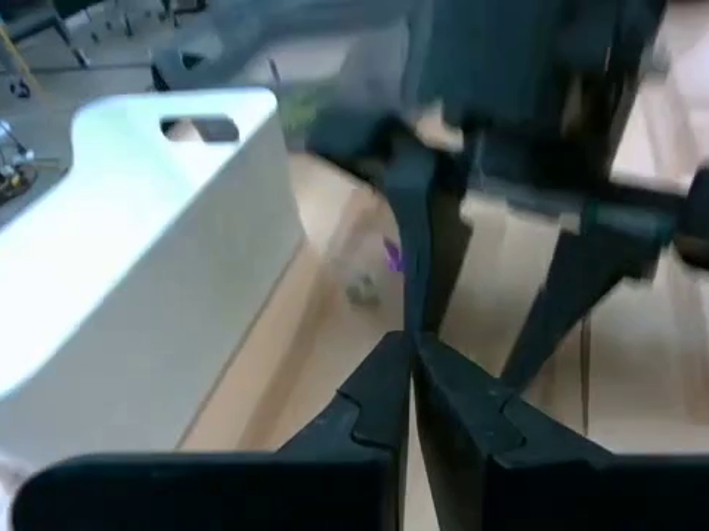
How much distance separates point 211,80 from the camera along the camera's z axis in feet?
1.339

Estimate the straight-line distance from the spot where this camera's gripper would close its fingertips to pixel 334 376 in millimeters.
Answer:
108

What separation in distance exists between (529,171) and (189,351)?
152mm

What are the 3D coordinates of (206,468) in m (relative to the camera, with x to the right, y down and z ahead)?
(-0.011, 0.015, 0.035)

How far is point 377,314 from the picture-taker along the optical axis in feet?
0.759

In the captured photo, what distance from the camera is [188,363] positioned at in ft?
0.657

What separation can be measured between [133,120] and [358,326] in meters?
0.188

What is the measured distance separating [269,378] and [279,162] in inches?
4.23

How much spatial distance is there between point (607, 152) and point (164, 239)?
0.161 metres

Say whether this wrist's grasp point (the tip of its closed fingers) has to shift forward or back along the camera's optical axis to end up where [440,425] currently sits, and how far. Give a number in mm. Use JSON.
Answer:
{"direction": "back", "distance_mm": 31}

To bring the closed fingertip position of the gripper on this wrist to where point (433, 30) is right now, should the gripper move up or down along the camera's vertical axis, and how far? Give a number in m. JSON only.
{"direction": "up", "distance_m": 0.082}

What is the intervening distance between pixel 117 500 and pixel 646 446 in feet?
0.588

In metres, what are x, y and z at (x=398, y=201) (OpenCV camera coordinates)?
(0.017, -0.025, 0.189)

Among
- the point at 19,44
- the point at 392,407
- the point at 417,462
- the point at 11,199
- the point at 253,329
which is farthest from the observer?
the point at 19,44

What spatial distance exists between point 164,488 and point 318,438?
0.091 feet

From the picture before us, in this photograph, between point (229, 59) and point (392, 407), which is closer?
point (392, 407)

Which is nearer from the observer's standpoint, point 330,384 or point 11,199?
point 330,384

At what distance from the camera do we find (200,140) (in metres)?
0.285

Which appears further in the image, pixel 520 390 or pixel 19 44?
pixel 19 44

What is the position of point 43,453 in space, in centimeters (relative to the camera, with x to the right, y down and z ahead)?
(-9.7, 5.9, 15.0)

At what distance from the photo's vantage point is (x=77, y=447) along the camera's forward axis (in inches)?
6.20

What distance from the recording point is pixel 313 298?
0.249 meters

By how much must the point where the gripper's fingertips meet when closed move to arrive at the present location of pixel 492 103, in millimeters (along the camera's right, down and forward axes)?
(22, -61, 12)

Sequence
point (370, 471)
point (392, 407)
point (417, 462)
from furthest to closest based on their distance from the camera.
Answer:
point (417, 462), point (392, 407), point (370, 471)

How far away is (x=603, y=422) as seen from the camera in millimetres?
171

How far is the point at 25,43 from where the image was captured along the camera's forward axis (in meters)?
4.226

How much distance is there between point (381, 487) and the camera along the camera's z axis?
1.37 inches
